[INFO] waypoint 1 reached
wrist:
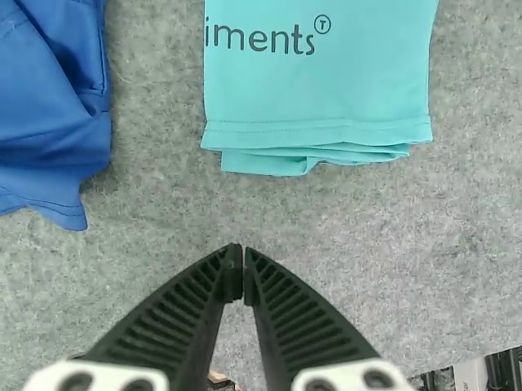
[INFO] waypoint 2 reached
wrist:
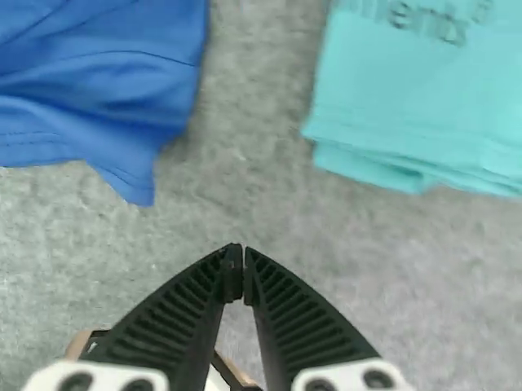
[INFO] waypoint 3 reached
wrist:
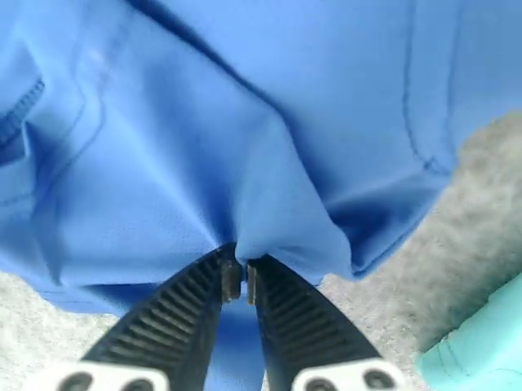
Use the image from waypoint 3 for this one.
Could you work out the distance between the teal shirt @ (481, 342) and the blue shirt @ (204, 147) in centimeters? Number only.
13.0
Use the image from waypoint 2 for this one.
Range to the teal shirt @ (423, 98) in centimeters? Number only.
18.8
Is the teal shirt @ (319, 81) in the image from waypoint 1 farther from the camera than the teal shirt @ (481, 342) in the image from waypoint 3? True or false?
true
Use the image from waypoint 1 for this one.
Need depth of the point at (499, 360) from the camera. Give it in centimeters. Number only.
100.5
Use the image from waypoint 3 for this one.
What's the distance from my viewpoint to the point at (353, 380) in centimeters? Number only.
7.3
